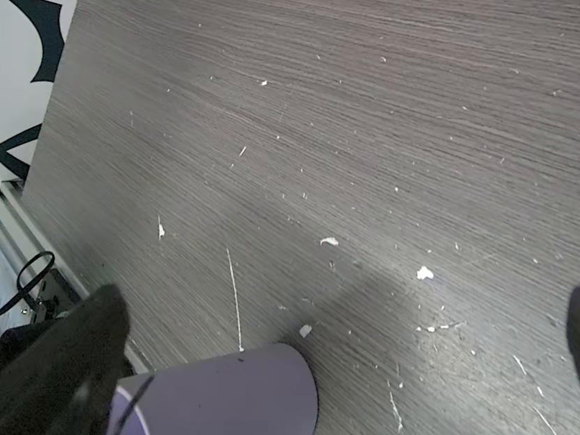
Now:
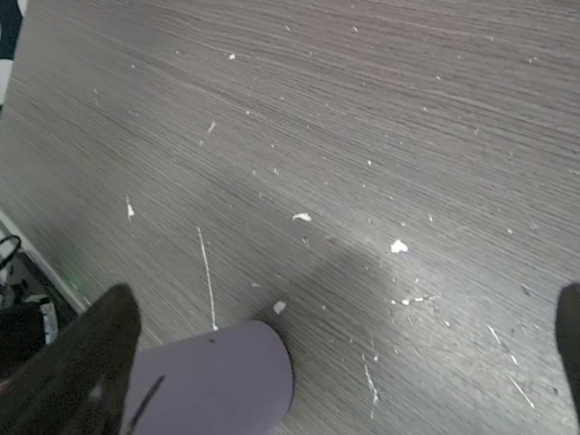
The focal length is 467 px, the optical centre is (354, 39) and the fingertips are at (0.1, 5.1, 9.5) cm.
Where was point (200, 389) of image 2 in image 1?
[225, 408]
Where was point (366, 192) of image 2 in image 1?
[393, 218]
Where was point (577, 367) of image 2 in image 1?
out of view
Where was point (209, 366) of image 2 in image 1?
[234, 387]
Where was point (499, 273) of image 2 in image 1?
[524, 302]
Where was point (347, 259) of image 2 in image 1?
[374, 285]
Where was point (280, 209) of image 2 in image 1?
[308, 233]
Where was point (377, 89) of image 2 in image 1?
[404, 117]
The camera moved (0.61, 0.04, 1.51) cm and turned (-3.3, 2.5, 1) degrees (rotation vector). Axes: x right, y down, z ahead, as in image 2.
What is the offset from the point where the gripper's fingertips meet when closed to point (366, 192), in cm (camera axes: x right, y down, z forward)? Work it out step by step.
Match in image 1: (393, 218)
Lens distortion: small
With the camera's turn undone = (393, 218) rotated by (3.3, -2.5, -1) degrees = (375, 187)
Disparity in x = 375 - 366 = 9 px, too small to triangulate
Estimated depth ≈ 29.9 cm
Right of the camera ≈ 0.8 cm
Down from the camera ≈ 9.2 cm
From the fingertips = (right, down, depth) - fingertips = (0.8, 9.2, 29.9) - (0.1, 5.1, 9.5) = (0.7, 4.1, 20.4) cm
Between the fingers? no
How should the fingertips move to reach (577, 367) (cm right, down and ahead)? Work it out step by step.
Match in image 1: out of view, so can't triangulate
Estimated depth ≈ 8.6 cm
Right of the camera ≈ 4.1 cm
Down from the camera ≈ 5.7 cm
From the fingertips = (right, down, depth) - fingertips = (4.1, 5.7, 8.6) - (0.1, 5.1, 9.5) = (4.0, 0.6, -0.9) cm
Between the fingers? maybe
